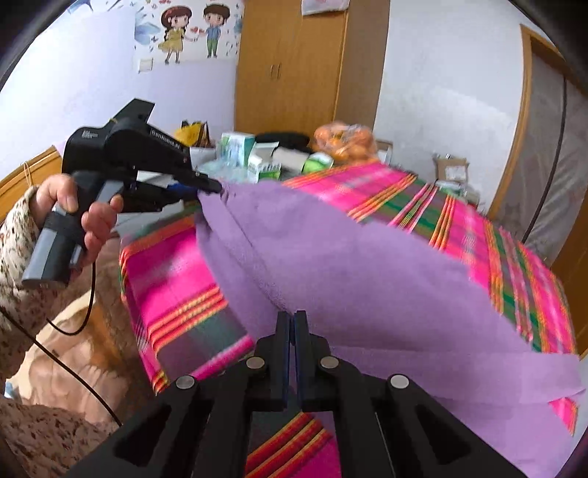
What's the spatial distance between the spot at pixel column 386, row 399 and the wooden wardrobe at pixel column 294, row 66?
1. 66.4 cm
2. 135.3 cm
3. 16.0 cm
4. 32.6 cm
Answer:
2.
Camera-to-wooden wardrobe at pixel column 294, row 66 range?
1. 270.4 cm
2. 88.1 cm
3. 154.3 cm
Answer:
2.
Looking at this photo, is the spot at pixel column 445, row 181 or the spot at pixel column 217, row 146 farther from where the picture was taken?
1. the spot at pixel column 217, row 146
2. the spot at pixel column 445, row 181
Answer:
2.
